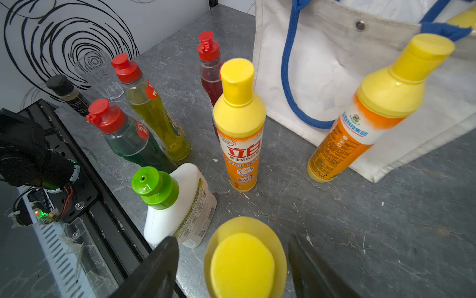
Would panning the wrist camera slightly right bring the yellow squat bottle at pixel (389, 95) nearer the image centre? yes
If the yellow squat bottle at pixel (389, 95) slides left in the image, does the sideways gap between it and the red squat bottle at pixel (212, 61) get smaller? yes
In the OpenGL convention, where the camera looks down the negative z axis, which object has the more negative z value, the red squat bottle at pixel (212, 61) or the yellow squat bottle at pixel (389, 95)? the red squat bottle
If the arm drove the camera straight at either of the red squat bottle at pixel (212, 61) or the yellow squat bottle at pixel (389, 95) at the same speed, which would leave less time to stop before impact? the yellow squat bottle
